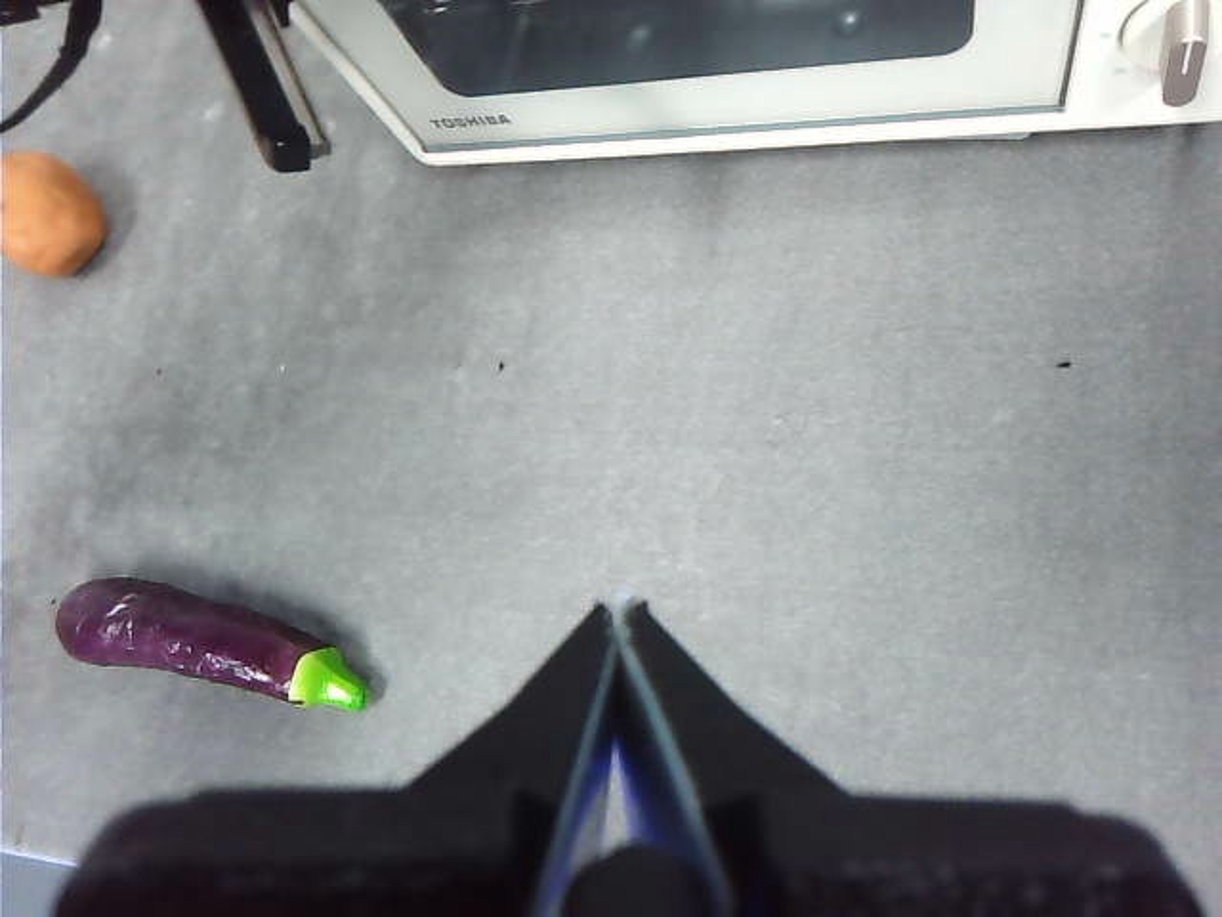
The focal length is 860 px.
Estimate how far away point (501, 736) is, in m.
0.089
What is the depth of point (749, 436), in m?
0.373
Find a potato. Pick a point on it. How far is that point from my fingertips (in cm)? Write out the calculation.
Where the fingertips would meet: pixel (625, 621), depth ≈ 13.4 cm
Potato: pixel (48, 213), depth ≈ 50.2 cm
Ahead = object depth − fingertip depth = 50.2 − 13.4 = 36.8 cm
Right of the fingertips ≈ -33.6 cm
Down from the fingertips ≈ -16.7 cm
Total distance = √(ahead² + right² + down²) = √(36.8² + (-33.6)² + (-16.7)²) = 52.6 cm
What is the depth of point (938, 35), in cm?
31.8
